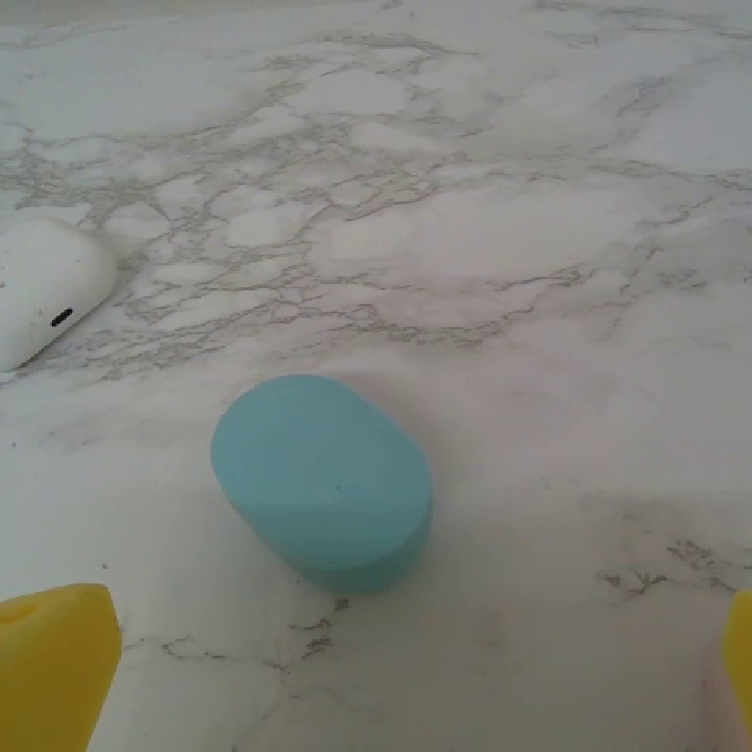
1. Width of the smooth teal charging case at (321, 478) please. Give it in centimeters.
4.1 cm
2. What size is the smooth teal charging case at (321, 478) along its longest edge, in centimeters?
6.0 cm
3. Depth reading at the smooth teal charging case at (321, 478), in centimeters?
14.4 cm
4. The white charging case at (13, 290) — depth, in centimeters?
19.5 cm
